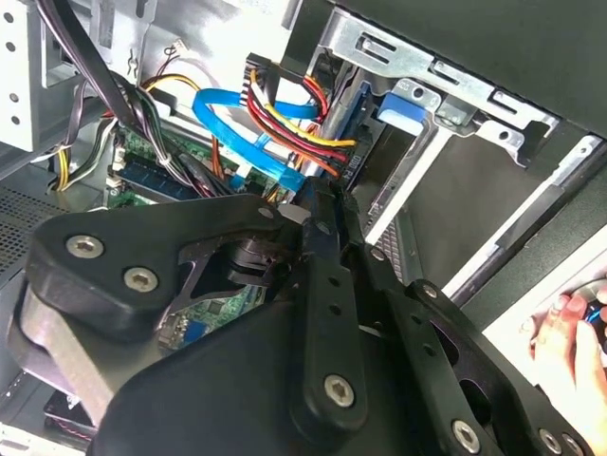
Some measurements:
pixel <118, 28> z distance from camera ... 22 centimetres
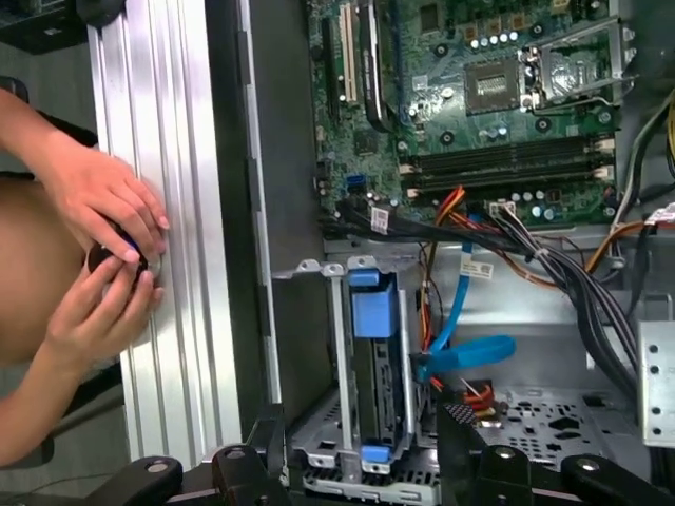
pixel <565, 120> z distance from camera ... 33 centimetres
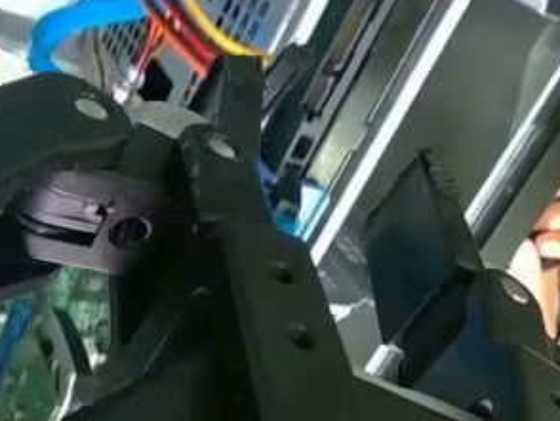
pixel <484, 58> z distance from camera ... 26 centimetres
